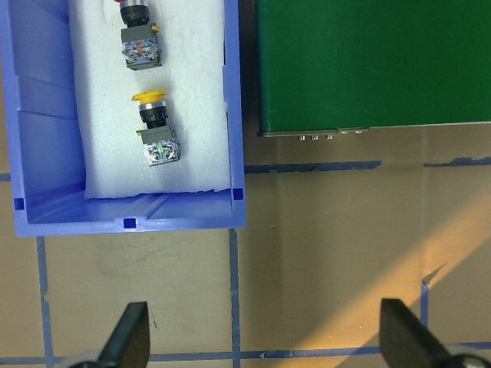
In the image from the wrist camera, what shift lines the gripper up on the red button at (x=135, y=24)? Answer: left 11.7 cm / up 18.7 cm
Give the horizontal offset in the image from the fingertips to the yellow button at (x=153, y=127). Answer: left 9.9 cm
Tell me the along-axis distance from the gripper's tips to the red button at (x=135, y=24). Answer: 26.2 cm
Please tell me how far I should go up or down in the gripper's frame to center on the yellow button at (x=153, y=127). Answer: up 7.8 cm
